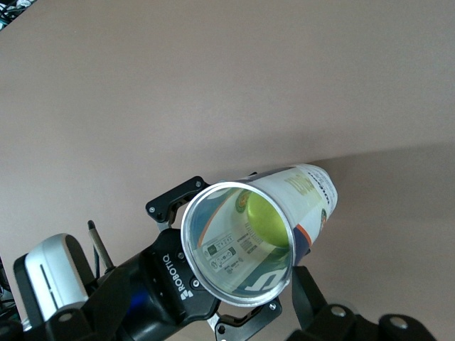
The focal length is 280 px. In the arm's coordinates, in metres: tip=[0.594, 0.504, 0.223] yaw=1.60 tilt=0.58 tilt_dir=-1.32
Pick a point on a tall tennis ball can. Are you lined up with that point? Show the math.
Tall tennis ball can: at (250, 227)
Where the gripper would land: (273, 218)
Error right in the image: about -0.019 m
Error up in the image: about -0.010 m
Image right, in the arm's axes = (cos(yaw), sin(yaw)) = (cos(1.60), sin(1.60)) = (-0.029, 1.000)
Image up, in the arm's axes = (-sin(yaw), cos(yaw)) = (-1.000, -0.029)
Move = error right * image right + error up * image up = -0.019 * (-0.029, 1.000) + (-0.010) * (-1.000, -0.029) = (0.011, -0.019) m
Target = tip + move = (0.594, 0.504) + (0.011, -0.019) = (0.605, 0.485) m
Length of the move = sqrt(0.011^2 + (-0.019)^2) = 0.022 m
Lined up (within 0.02 m)? 0.022 >= 0.02, so no
